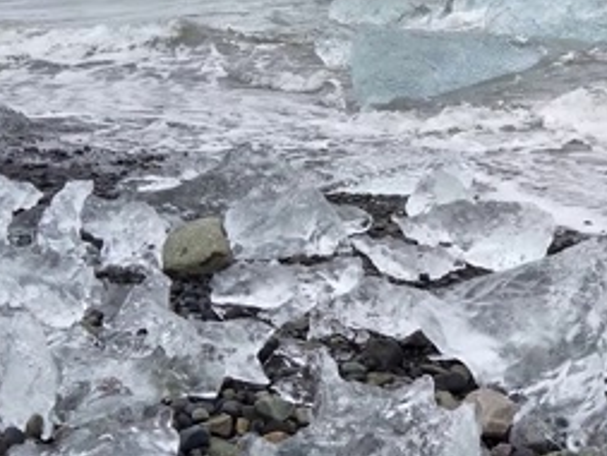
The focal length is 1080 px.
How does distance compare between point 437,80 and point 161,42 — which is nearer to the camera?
point 437,80

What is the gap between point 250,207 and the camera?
11.8 ft

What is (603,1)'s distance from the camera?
318 inches

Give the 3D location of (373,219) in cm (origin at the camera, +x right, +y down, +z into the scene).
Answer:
(25, -3, 388)

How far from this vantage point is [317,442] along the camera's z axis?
2030 mm

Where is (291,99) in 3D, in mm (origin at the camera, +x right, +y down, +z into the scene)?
(-63, -754, 6438)

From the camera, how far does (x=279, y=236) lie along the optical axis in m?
3.50

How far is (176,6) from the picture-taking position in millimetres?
11503

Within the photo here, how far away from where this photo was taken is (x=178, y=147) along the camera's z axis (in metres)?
5.15

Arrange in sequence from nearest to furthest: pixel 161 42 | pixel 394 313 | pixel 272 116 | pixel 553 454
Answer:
pixel 553 454 < pixel 394 313 < pixel 272 116 < pixel 161 42

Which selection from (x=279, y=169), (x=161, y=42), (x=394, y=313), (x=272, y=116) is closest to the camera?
(x=394, y=313)

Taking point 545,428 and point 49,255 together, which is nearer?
point 545,428

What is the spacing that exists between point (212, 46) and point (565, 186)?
4479 mm

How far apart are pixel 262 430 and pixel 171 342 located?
35 cm

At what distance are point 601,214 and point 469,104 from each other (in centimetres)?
227

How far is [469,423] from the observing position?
1.92m

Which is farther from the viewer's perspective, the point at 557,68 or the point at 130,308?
the point at 557,68

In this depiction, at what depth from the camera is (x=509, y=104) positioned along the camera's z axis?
5.91m

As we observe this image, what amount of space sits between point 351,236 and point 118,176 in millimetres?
1311

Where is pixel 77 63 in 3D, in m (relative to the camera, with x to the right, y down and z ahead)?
(-1.57, -1.16, 7.96)

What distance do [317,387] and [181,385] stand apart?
30 cm

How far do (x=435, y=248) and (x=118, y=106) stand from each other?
3225 millimetres

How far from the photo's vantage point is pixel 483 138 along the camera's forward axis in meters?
5.22
